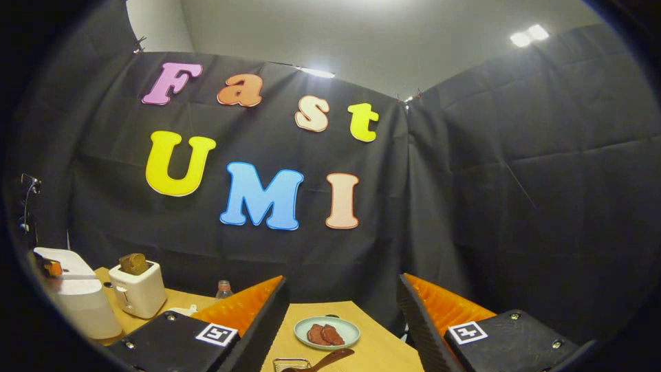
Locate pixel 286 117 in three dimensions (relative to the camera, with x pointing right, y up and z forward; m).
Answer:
(-0.233, 0.402, 1.100)

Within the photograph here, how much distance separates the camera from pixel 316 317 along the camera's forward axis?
64.2 centimetres

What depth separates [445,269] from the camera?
2.820 feet

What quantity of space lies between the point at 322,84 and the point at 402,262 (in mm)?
1234

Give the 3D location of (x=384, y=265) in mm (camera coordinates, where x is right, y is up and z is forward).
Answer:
(271, -461, 1040)

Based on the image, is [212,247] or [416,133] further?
[416,133]

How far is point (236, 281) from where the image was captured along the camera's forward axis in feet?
2.81

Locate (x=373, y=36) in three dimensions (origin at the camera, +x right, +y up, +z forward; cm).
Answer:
(43.3, 182.1, 182.3)

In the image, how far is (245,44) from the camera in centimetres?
207.0

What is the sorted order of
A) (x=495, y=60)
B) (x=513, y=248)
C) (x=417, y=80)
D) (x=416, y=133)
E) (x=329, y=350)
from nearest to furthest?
(x=329, y=350)
(x=513, y=248)
(x=495, y=60)
(x=416, y=133)
(x=417, y=80)

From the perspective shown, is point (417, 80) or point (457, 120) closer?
point (457, 120)

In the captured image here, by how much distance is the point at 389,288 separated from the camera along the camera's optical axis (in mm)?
974

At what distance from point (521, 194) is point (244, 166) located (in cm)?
120.1

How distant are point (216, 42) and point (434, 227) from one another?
10.905 feet

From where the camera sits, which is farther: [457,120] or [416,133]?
[416,133]

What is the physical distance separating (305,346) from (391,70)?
2730 millimetres

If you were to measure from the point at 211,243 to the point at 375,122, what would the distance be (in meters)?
1.20

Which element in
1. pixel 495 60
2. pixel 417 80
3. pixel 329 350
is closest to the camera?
pixel 329 350

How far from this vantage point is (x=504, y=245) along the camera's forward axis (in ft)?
2.12

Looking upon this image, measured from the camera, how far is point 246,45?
2088 mm

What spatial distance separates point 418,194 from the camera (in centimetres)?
111.9

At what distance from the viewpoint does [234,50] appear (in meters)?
2.14

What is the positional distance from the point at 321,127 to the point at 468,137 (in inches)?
30.50
